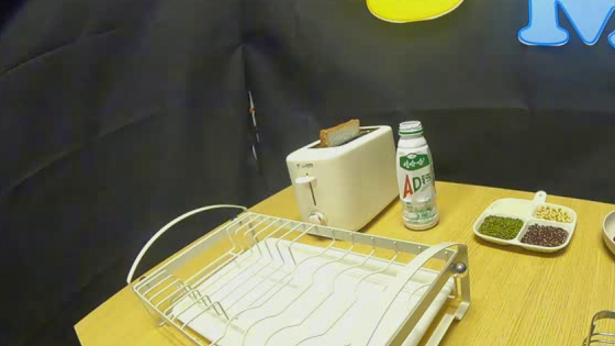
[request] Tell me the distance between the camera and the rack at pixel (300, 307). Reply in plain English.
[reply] Depth: 17.2 inches.
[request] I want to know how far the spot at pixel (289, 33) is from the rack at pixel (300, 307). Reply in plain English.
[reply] That's roughly 33.0 inches.
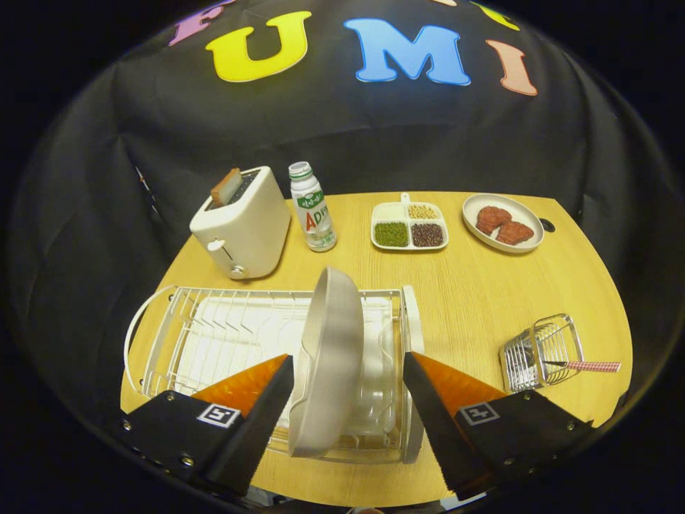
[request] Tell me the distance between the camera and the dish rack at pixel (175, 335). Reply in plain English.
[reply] Depth: 14.2 inches.
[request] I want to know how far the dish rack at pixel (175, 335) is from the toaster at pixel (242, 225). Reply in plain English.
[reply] That's roughly 12.0 inches.
